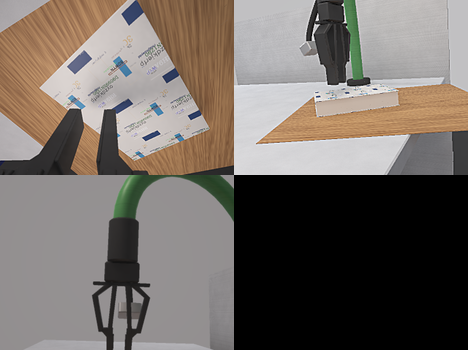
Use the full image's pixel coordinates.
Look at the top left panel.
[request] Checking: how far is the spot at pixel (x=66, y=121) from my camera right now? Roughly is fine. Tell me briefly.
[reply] Depth: 8cm.
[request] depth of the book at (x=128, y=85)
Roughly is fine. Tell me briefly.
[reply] Looks like 11cm.
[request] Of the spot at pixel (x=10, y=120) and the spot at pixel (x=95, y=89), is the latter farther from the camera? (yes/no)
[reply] no
